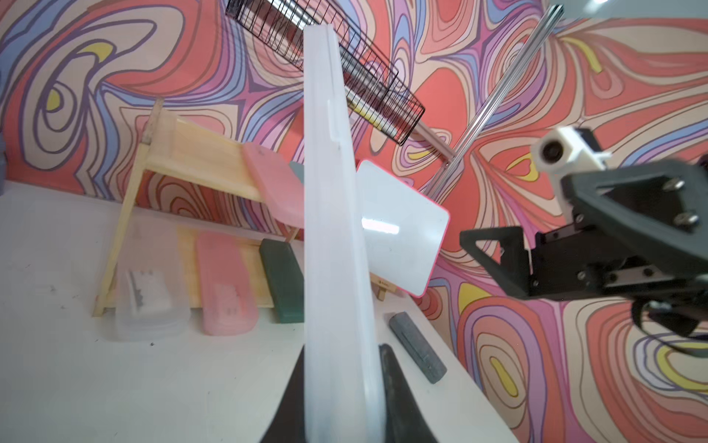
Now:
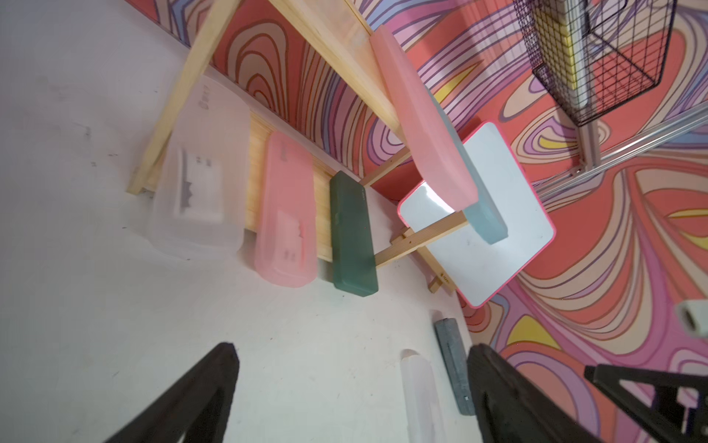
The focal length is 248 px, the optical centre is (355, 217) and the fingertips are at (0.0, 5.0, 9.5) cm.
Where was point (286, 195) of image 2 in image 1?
[219, 271]
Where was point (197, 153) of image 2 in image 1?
[140, 269]
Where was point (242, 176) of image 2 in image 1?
[179, 272]
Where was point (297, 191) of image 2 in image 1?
[227, 266]
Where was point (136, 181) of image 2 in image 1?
[98, 305]
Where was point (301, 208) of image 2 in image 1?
[234, 276]
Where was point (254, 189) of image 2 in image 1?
[194, 278]
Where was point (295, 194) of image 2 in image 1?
[227, 269]
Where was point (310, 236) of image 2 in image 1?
[247, 292]
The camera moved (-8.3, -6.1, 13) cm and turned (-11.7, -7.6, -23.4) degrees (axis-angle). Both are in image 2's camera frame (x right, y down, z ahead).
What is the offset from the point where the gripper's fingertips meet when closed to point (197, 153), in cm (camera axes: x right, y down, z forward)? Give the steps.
Same point in image 1: (140, 269)
Lens distortion: small, but non-square pixels can throw off triangulation
Estimated depth ~ 24.5 cm
Right of the camera ~ -15.7 cm
Down from the camera ~ -6.0 cm
From the fingertips = (right, down, depth) - fingertips = (-15.7, -6.0, 24.5) - (0.0, 5.0, 9.5) = (-15.7, -11.0, 15.0) cm
Would the fingertips close on that exact spot? no
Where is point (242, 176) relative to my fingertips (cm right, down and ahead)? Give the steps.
Same point in image 1: (179, 272)
Lens distortion: small, but non-square pixels can throw off triangulation
Estimated depth ~ 28.2 cm
Right of the camera ~ -12.9 cm
Down from the camera ~ -4.4 cm
From the fingertips = (right, down, depth) - fingertips = (-12.9, -4.4, 28.2) - (0.0, 5.0, 9.5) = (-12.9, -9.4, 18.7) cm
Would the fingertips close on that exact spot? no
